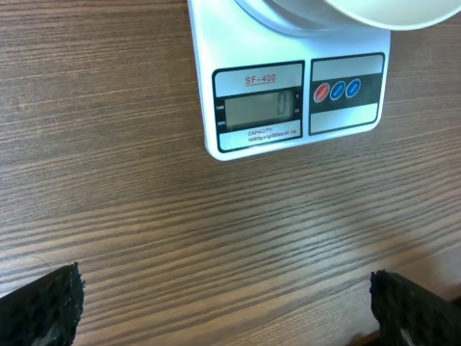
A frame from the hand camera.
Prompt: Forward distance along the gripper's axis, fingertips to the scale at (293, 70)? I need it in cm. Roughly is fine.
Response: 15 centimeters

Prompt: Find the gripper displacement, left-right and up-down in the camera view, that aligns it with the scale. I need it in cm. Roughly is fine.
Response: Right 4 centimeters and up 4 centimeters

